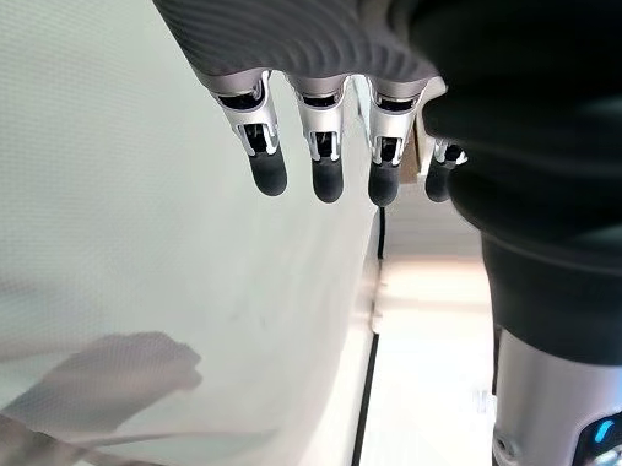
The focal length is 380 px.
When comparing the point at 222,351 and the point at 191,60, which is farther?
the point at 222,351

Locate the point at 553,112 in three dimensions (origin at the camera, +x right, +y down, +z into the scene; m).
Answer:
(0.031, -0.015, 0.049)

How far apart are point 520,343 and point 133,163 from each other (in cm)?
22.4

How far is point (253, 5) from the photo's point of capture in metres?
0.076

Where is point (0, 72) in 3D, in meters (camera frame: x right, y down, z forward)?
(-0.125, -0.064, 0.178)

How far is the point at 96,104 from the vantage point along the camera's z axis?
211mm

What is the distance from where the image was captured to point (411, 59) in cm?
7.8

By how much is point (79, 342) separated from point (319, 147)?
0.579 ft

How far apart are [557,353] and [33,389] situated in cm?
25.6

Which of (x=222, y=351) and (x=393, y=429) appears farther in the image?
(x=393, y=429)

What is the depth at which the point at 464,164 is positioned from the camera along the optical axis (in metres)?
0.070

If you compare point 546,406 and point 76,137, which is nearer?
point 546,406

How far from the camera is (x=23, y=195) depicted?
198 millimetres

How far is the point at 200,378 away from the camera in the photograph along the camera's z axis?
32.2 centimetres

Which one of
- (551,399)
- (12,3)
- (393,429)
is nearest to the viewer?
(551,399)

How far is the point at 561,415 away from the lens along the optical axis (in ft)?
0.236

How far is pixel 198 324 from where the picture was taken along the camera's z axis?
1.011ft

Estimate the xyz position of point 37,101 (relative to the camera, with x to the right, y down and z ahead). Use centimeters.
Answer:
(-11.9, -5.7, 19.1)

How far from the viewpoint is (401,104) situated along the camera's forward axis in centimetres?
14.3

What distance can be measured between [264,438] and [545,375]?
433 mm

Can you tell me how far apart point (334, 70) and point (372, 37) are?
0.018 metres

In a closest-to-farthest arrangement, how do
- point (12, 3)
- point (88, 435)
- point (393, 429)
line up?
1. point (12, 3)
2. point (88, 435)
3. point (393, 429)

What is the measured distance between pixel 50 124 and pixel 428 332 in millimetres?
2044
